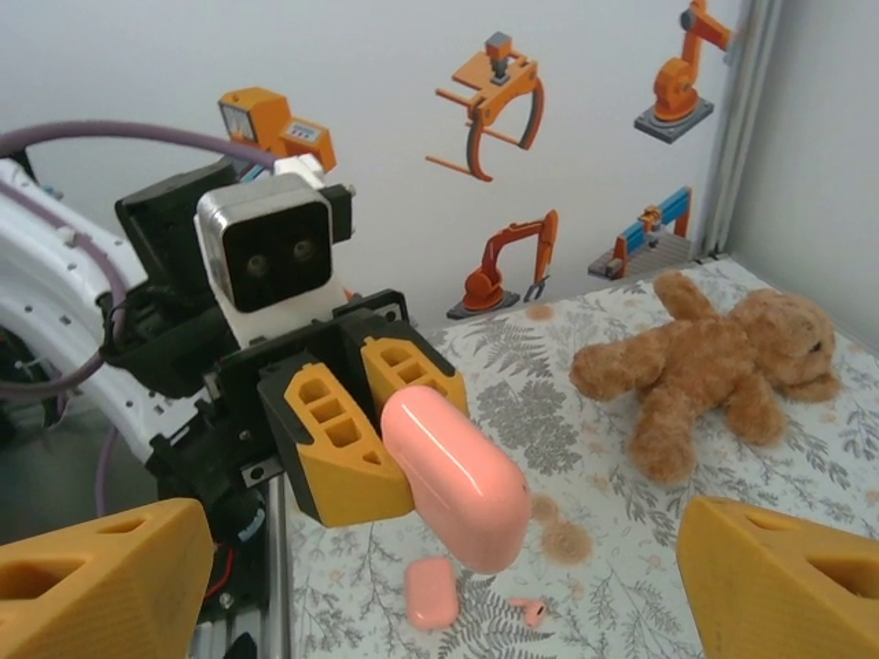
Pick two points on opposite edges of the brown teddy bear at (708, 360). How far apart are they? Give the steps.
Actual span ≈ 18.2 cm
Edge pixels: (664, 305), (774, 443)
Apparent span = √((774 − 664)² + (443 − 305)²) = 176 px
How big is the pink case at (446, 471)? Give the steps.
Actual span ≈ 5.9 cm
Edge pixels: (383, 408), (520, 545)
Apparent span = √((520 − 383)² + (545 − 408)²) = 194 px
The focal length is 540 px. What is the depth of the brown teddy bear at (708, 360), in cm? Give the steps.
Distance from the camera = focal length × actual span ÷ apparent span = 540 × 18.2 ÷ 176 = 55.8 cm
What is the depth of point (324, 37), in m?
0.612
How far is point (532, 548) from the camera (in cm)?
50.3
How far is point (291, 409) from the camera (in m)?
0.191
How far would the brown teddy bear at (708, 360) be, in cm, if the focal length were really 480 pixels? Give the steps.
Distance from the camera = focal length × actual span ÷ apparent span = 480 × 18.2 ÷ 176 = 49.6 cm
